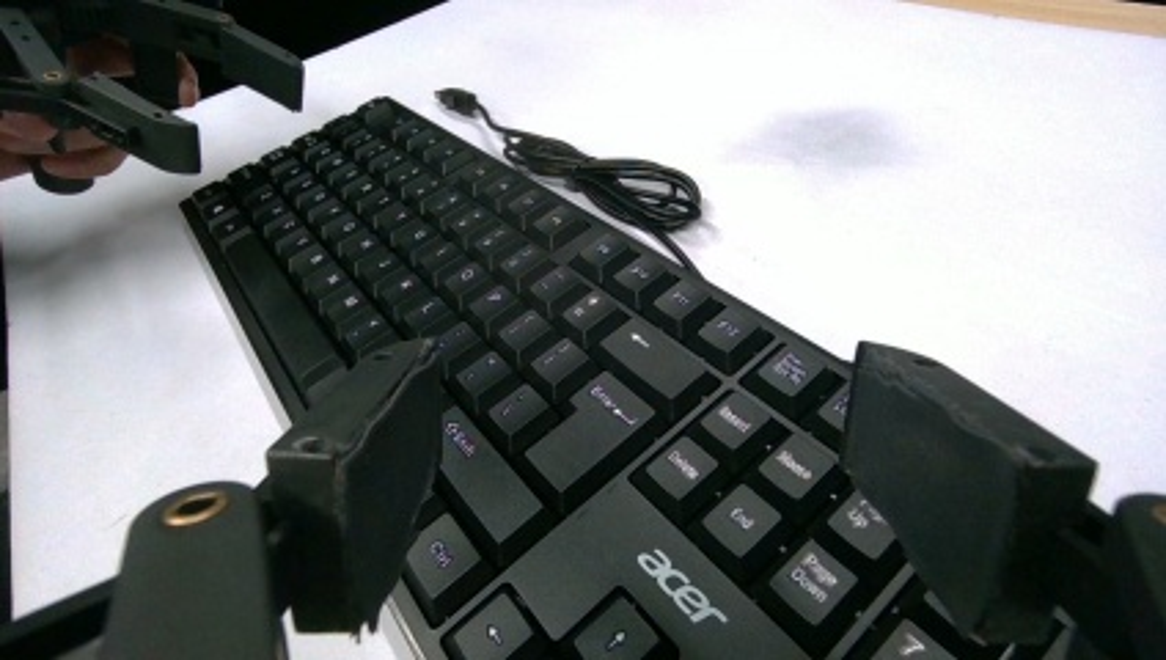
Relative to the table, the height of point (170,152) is 6.6 cm.
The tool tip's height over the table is 6.6 cm.
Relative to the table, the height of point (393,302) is 1.9 cm.
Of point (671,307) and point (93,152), point (93,152) is higher.
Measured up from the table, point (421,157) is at 1.8 cm.
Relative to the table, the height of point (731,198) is 0.0 cm.
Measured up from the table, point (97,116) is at 8.1 cm.
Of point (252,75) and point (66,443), point (66,443) is lower.
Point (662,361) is 2.2 cm above the table.
